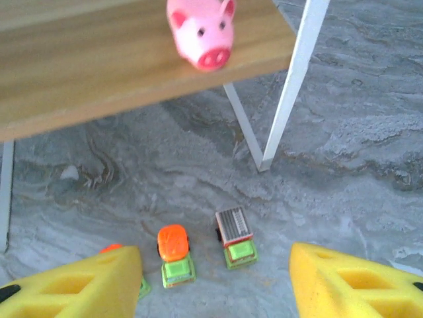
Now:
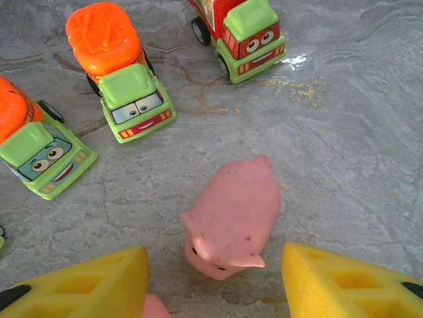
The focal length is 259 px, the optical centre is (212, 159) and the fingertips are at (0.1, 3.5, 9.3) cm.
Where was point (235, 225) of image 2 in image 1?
out of view
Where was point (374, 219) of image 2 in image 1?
out of view
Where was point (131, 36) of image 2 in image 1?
[185, 244]
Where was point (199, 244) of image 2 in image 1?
out of view
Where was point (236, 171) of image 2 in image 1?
out of view
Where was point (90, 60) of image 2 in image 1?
[165, 255]
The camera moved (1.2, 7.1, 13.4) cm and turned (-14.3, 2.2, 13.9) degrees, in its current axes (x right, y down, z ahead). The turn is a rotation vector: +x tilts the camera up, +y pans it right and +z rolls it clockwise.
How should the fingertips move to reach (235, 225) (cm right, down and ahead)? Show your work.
Match in image 1: out of view, so can't triangulate
Depth by eye ≈ 8.9 cm
Right of the camera = (x − centre x) × depth / focal length = (235 − 212) × 8.9 / 259 = 0.8 cm
Down from the camera = (y − centre y) × depth / focal length = (225 − 159) × 8.9 / 259 = 2.3 cm
From the fingertips = (right, down, depth) − fingertips = (0.8, 2.3, 8.9) − (0.1, 3.5, 9.3) = (0.7, -1.2, -0.4) cm
Between the fingers? maybe
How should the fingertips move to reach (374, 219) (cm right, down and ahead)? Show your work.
Match in image 1: out of view, so can't triangulate
Depth by eye ≈ 11.0 cm
Right of the camera = (x − centre x) × depth / focal length = (374 − 212) × 11.0 / 259 = 6.9 cm
Down from the camera = (y − centre y) × depth / focal length = (219 − 159) × 11.0 / 259 = 2.5 cm
From the fingertips = (right, down, depth) − fingertips = (6.9, 2.5, 11.0) − (0.1, 3.5, 9.3) = (6.8, -1.0, 1.7) cm
Between the fingers? no
